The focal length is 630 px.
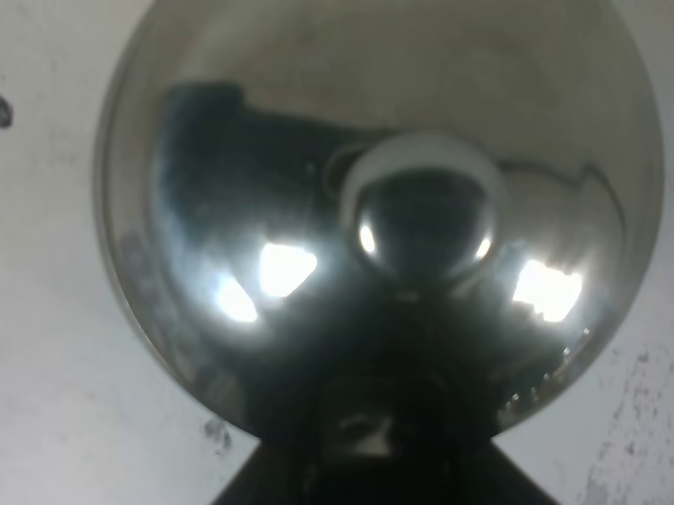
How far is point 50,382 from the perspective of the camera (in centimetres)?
18.4

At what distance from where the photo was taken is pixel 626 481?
7.83 inches

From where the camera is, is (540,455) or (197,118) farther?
(540,455)

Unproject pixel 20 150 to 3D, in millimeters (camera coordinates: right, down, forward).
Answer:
(-88, -30, 180)

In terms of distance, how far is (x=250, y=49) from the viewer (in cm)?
16.9

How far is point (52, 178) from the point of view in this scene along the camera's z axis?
0.181 meters

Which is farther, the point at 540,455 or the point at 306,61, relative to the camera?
the point at 540,455

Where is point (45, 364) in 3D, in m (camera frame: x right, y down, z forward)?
(-0.083, 0.031, 0.184)

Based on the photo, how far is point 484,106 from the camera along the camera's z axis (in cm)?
17.7

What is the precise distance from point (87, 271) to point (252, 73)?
74 millimetres

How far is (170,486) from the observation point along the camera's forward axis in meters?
0.189

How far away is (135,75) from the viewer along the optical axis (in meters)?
0.177

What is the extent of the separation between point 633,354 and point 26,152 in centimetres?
18.8

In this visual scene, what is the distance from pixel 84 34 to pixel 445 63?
10.1cm

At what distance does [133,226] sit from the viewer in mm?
172

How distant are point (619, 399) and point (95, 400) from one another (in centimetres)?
15.7
